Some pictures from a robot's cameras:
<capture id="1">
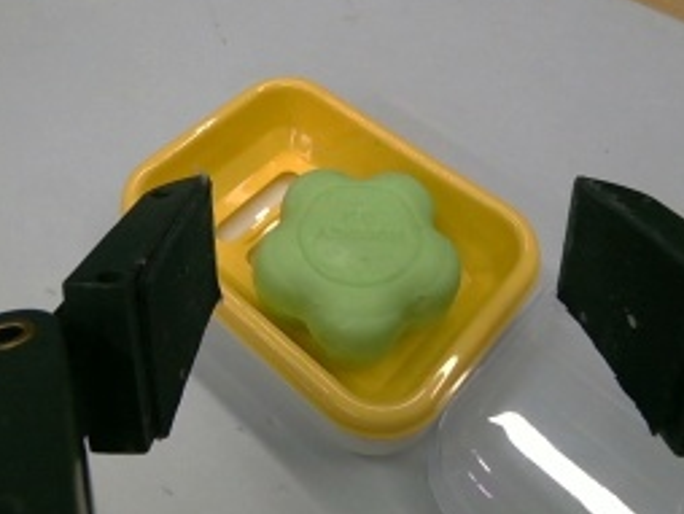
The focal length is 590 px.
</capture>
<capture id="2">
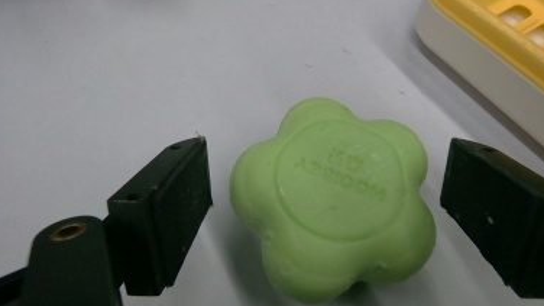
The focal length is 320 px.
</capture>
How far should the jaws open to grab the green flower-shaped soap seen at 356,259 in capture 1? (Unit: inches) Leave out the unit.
2.5
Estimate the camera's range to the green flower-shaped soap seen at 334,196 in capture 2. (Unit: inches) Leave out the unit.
3.4
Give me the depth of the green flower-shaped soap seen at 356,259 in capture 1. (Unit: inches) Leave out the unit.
6.8
